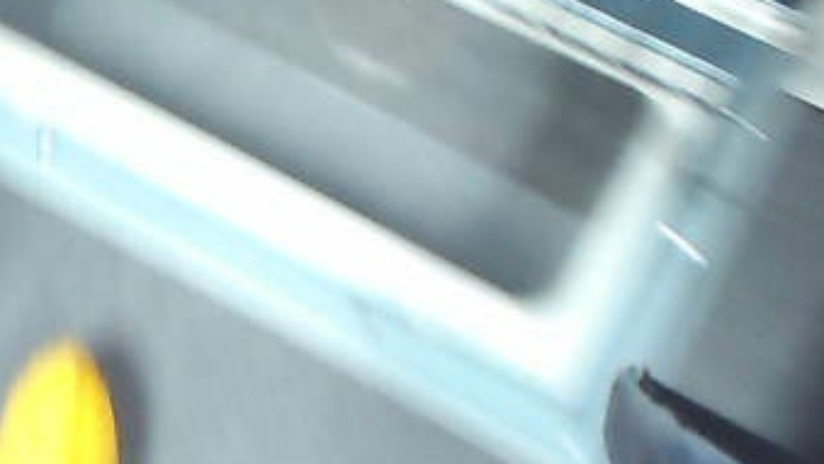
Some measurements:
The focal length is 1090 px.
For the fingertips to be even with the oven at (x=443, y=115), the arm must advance 0.271 metres.
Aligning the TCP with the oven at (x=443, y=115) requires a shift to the right.
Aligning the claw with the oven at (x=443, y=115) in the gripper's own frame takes 0.072 metres right and 0.052 metres down.
